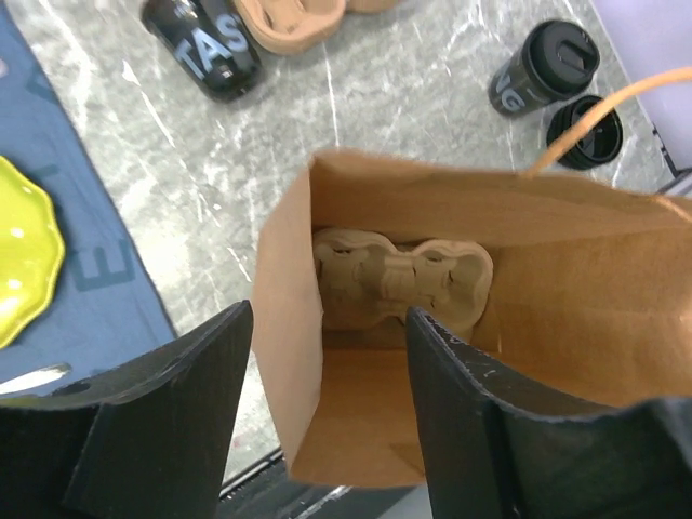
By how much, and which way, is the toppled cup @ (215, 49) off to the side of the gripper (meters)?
left by 0.117 m

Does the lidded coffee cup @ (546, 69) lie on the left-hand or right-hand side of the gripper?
right

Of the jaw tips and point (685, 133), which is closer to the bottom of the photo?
the jaw tips

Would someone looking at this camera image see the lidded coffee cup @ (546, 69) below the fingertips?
no

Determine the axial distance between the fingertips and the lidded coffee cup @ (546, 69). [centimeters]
about 35.3 cm

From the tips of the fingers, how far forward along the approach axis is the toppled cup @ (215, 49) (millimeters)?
about 315 mm

